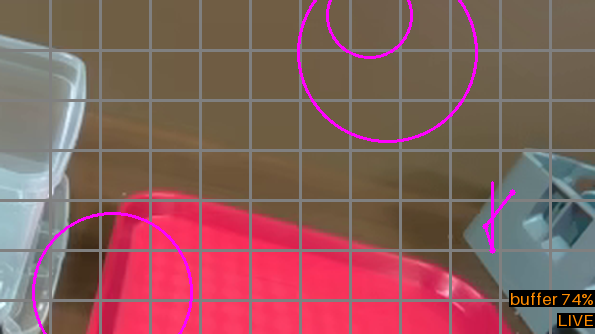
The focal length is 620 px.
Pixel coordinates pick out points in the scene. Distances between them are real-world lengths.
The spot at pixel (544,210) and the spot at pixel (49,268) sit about 42.3 cm from each other.
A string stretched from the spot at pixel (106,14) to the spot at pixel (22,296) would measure 31.5 cm.
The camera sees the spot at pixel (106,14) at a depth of 55.5 cm.
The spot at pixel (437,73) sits 65.8 cm from the camera.
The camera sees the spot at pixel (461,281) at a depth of 53.1 cm.
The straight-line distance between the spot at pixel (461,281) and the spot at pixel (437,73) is 22.5 cm.
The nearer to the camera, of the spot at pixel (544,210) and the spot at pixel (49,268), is the spot at pixel (49,268).
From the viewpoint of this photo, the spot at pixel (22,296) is 32.6 cm away.
